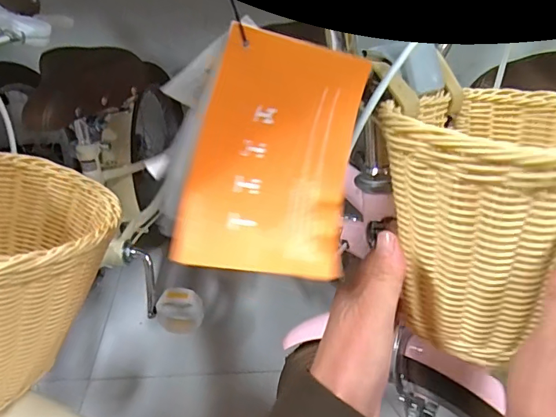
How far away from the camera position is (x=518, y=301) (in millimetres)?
287

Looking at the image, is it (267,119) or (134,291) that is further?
(134,291)

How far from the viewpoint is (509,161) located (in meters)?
0.24

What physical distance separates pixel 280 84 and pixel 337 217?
0.270 ft

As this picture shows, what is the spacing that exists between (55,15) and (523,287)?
1.04 metres

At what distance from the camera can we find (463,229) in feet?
0.91

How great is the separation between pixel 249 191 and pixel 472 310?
0.550 ft

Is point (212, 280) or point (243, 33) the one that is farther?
point (212, 280)

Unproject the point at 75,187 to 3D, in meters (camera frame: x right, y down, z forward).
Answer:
(-0.201, -0.020, 0.458)

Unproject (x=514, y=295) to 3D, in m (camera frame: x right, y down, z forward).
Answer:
(0.146, 0.054, 0.285)

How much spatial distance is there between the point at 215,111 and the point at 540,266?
8.18 inches

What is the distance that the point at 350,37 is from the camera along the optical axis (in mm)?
300

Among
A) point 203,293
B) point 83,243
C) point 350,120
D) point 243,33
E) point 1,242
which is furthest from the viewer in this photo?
point 203,293

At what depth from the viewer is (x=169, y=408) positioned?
793 mm

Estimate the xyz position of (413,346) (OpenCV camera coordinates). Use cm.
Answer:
(13.4, 13.6, 45.4)

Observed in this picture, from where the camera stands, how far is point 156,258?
1040mm

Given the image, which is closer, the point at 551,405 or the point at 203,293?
the point at 551,405

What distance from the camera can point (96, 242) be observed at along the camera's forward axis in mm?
370

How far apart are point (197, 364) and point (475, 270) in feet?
2.24

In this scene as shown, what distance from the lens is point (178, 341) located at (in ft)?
2.85

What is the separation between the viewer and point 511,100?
0.40 meters

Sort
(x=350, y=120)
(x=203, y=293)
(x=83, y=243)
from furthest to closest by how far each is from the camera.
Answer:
1. (x=203, y=293)
2. (x=83, y=243)
3. (x=350, y=120)

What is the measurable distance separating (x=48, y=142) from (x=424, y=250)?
943mm
